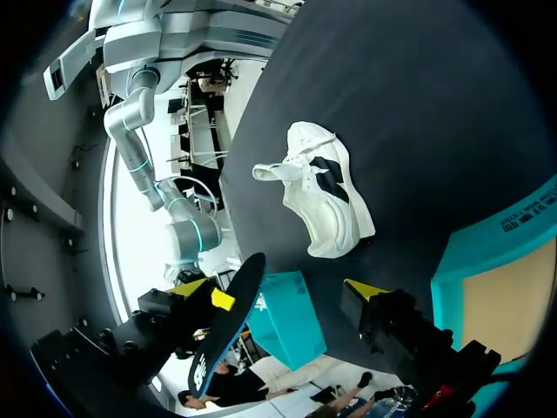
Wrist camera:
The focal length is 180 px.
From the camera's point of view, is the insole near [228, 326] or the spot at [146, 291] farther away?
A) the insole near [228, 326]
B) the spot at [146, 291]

B)

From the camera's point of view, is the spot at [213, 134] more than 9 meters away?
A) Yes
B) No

B)

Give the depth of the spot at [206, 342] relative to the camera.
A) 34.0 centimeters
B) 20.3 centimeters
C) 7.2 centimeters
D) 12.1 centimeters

B)

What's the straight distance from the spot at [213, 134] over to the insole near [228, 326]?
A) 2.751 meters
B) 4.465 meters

B)

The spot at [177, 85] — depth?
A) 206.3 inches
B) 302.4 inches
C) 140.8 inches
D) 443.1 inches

C)

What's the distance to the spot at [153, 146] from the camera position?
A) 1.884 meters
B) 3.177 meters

B)

